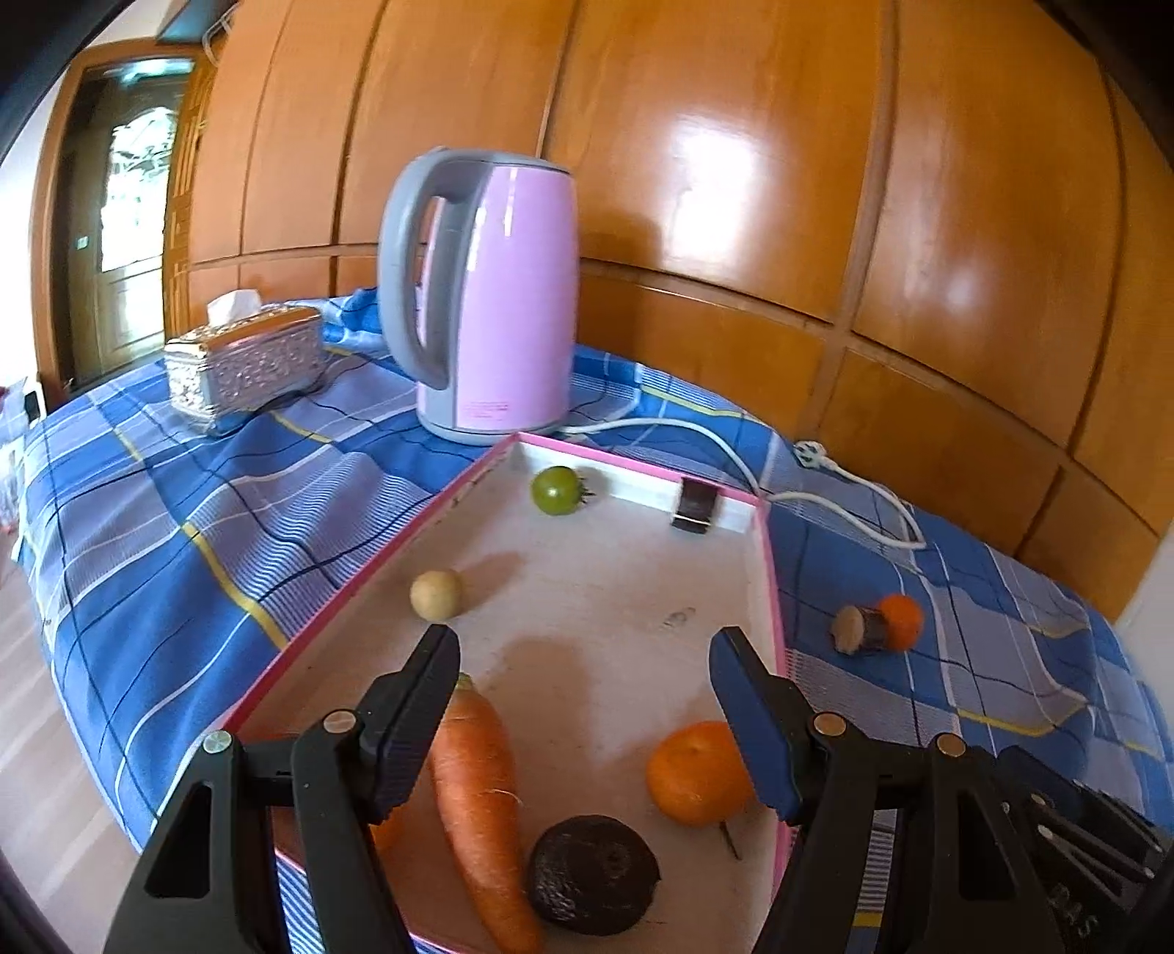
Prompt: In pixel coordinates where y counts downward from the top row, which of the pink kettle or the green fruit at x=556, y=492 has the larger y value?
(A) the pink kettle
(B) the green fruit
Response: B

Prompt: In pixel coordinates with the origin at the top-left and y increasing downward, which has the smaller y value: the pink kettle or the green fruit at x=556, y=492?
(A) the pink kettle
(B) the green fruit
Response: A

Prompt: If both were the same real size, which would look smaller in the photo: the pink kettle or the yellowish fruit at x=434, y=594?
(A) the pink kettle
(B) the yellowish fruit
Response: A

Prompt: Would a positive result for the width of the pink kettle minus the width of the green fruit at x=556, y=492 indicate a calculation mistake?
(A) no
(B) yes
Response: A

